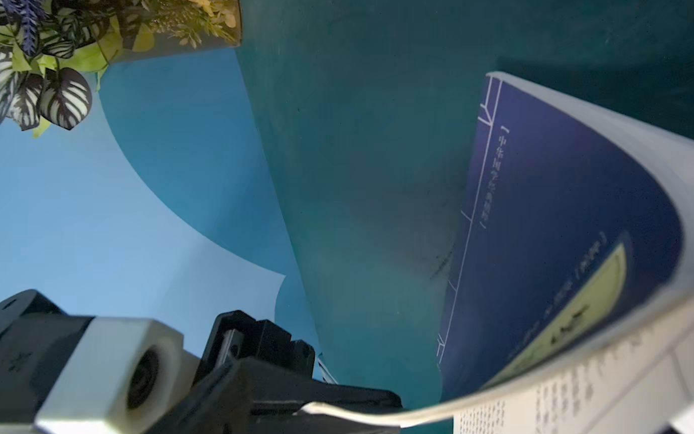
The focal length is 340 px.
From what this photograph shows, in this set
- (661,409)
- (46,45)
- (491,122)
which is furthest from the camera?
(46,45)

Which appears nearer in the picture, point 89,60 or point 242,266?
point 89,60

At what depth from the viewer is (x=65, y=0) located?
391 millimetres

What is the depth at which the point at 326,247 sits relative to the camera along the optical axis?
1.341ft

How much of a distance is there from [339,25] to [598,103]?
0.622 ft

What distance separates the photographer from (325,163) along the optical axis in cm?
33.8

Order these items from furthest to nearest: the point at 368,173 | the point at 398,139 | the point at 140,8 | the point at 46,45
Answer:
the point at 140,8 → the point at 46,45 → the point at 368,173 → the point at 398,139

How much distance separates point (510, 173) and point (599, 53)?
0.05 m

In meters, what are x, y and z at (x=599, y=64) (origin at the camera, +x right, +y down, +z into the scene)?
(0.083, -0.046, 0.097)

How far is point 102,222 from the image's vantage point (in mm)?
565

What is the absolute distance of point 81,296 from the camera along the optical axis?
0.57m

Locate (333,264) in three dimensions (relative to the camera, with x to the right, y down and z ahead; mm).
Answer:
(-12, 50, 402)

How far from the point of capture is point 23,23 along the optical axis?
12.84 inches

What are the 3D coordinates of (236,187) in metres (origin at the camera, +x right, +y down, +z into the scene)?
(-0.182, -0.049, 0.606)

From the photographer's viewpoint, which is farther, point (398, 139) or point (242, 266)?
point (242, 266)

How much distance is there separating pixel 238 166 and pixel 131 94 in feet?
0.57

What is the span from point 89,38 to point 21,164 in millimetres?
220

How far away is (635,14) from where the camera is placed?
0.09 metres

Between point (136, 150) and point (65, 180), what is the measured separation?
0.310ft

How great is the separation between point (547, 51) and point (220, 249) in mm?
584

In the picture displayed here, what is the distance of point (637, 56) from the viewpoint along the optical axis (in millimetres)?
87

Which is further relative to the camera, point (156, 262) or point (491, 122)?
point (156, 262)

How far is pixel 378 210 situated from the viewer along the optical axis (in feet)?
0.86
